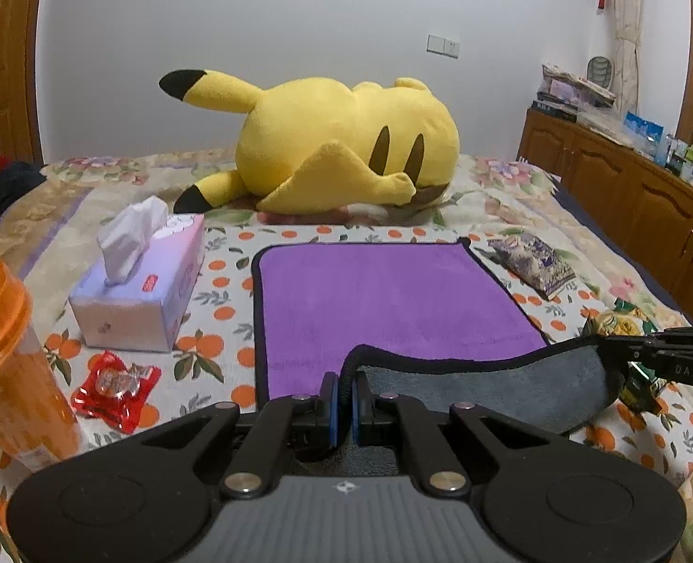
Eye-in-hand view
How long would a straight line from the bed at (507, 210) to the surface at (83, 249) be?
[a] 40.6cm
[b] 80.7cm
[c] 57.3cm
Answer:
b
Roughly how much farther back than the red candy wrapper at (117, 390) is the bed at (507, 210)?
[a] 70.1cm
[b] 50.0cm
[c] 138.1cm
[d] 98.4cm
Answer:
b
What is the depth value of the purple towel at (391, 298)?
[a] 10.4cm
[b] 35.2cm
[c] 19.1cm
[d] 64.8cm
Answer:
b
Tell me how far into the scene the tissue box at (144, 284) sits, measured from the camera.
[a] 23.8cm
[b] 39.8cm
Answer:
a
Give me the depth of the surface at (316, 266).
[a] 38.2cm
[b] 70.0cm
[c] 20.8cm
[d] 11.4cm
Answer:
a
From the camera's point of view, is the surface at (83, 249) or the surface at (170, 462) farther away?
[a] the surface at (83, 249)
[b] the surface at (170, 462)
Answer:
a
